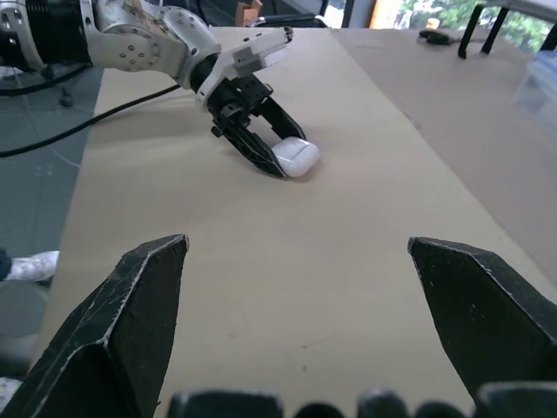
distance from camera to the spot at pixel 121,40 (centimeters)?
30.1 cm
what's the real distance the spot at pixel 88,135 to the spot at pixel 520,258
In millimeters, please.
429 mm
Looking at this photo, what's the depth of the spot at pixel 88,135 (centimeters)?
35.4 cm
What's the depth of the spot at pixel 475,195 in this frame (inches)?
13.4 in
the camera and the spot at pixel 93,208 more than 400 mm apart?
no
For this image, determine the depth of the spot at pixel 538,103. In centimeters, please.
44.8 cm
